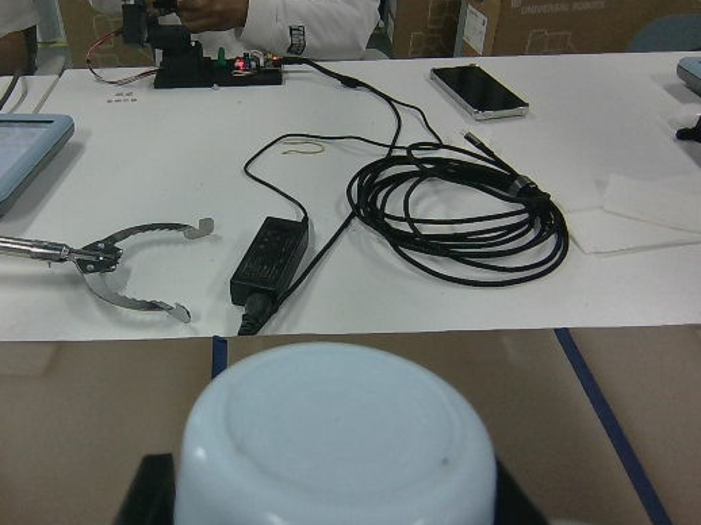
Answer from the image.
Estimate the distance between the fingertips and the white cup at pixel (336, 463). 52mm
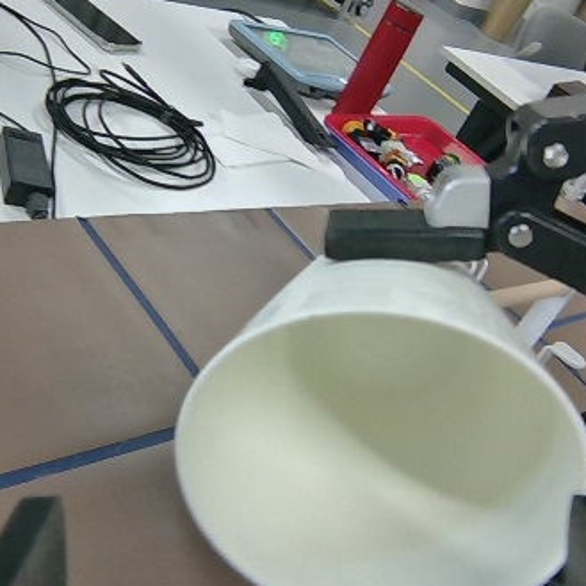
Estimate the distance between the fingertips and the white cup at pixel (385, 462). 124mm
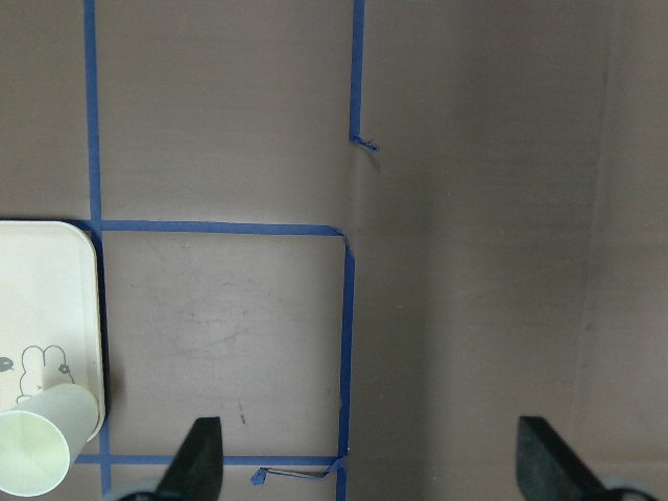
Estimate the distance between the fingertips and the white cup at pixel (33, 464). 412mm
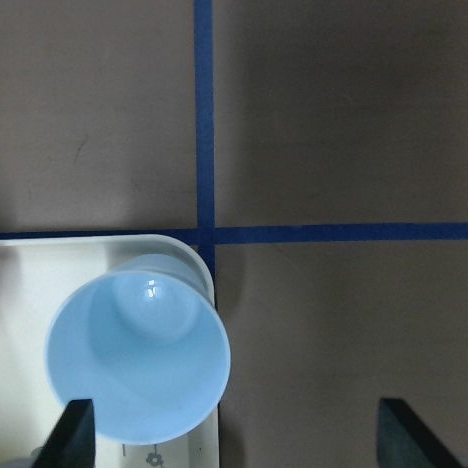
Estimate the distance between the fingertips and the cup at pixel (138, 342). 119mm
